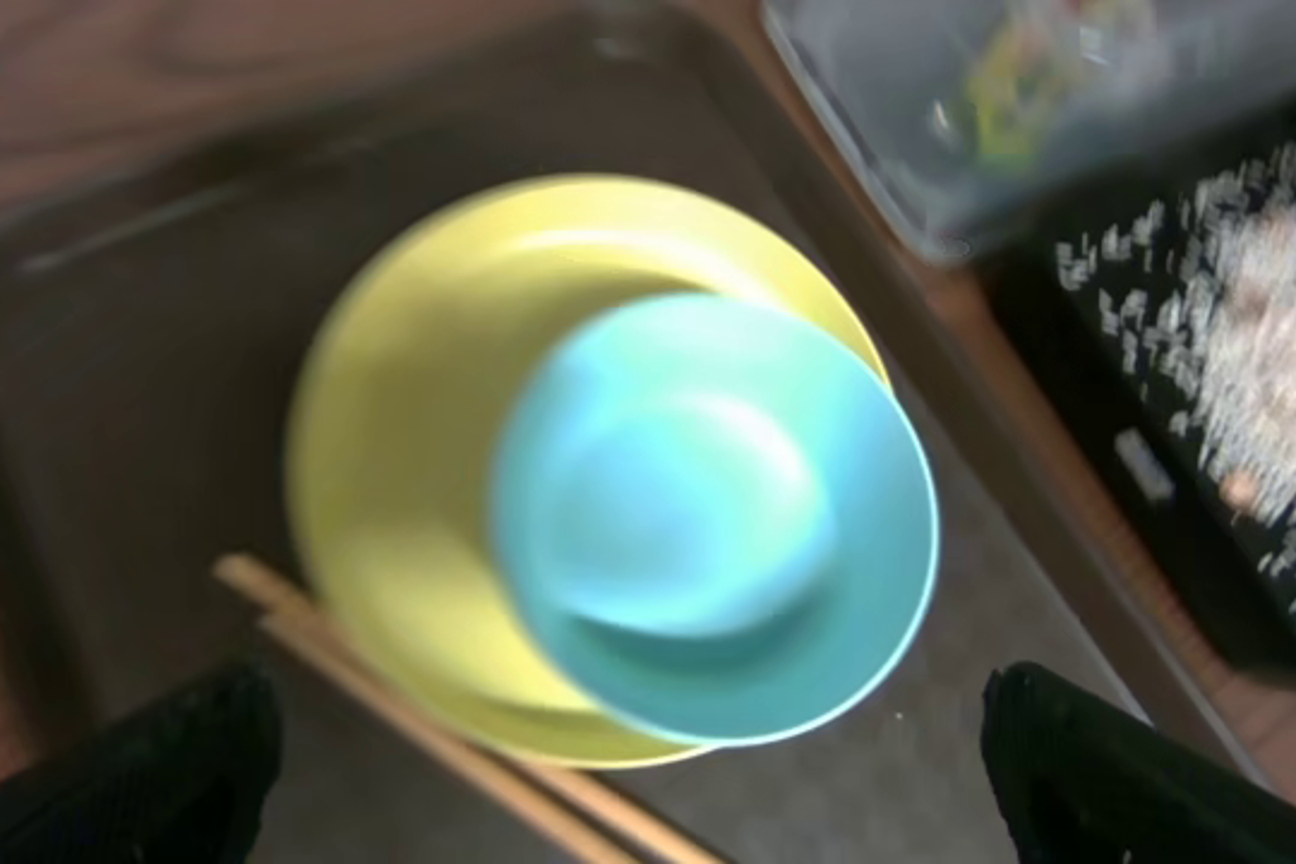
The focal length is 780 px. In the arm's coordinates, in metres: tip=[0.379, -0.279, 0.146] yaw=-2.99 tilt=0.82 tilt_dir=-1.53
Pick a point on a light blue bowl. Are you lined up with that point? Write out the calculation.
Light blue bowl: at (718, 514)
Spot straight below the gripper: (562, 718)
Error right in the picture: about 0.047 m
Error up in the picture: about 0.062 m
Picture right, in the arm's axes = (cos(yaw), sin(yaw)) = (cos(-2.99), sin(-2.99)) = (-0.989, -0.151)
Picture up, in the arm's axes = (-sin(yaw), cos(yaw)) = (0.151, -0.989)
Move = error right * picture right + error up * picture up = 0.047 * (-0.989, -0.151) + 0.062 * (0.151, -0.989) = (-0.037, -0.068) m
Target = tip + move = (0.379, -0.279) + (-0.037, -0.068) = (0.342, -0.347) m
Distance to move = sqrt((-0.037)^2 + (-0.068)^2) = 0.077 m
Lined up (within 0.02 m)? 0.077 >= 0.02, so no
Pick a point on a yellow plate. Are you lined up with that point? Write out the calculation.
Yellow plate: at (553, 248)
Spot straight below the gripper: (562, 718)
Error right in the picture: about -0.010 m
Error up in the picture: about 0.147 m
Picture right, in the arm's axes = (cos(yaw), sin(yaw)) = (cos(-2.99), sin(-2.99)) = (-0.989, -0.151)
Picture up, in the arm's axes = (-sin(yaw), cos(yaw)) = (0.151, -0.989)
Move = error right * picture right + error up * picture up = -0.010 * (-0.989, -0.151) + 0.147 * (0.151, -0.989) = (0.032, -0.144) m
Target = tip + move = (0.379, -0.279) + (0.032, -0.144) = (0.411, -0.423) m
Distance to move = sqrt(0.032^2 + (-0.144)^2) = 0.148 m
Lined up (within 0.02 m)? 0.148 >= 0.02, so no
